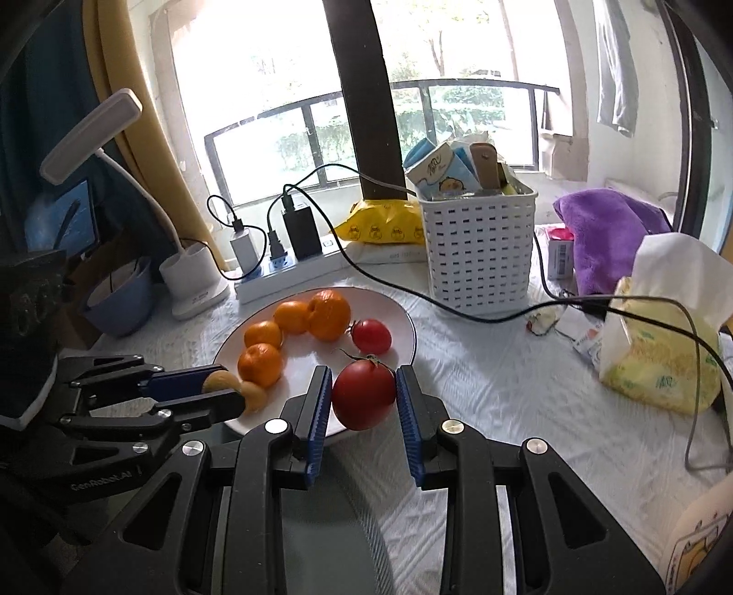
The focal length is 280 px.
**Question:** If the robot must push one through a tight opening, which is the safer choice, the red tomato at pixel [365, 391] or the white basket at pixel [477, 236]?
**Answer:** the red tomato

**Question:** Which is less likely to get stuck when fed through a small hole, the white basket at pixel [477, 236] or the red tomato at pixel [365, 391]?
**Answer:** the red tomato

